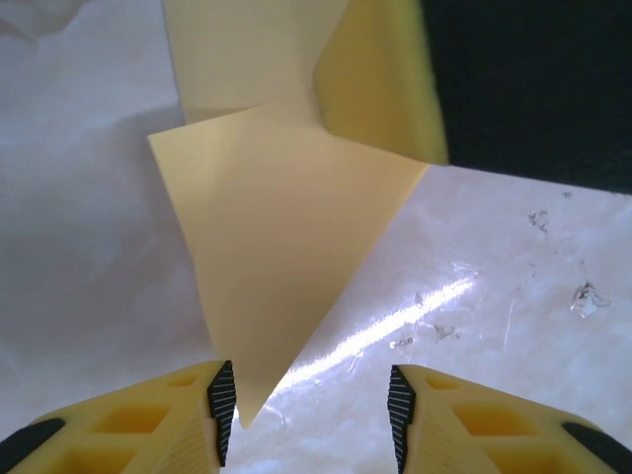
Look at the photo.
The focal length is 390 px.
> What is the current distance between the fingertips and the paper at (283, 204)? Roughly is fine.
About 6 centimetres.
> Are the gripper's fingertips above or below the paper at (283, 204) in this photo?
Below.
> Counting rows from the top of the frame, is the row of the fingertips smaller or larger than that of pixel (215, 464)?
Smaller.
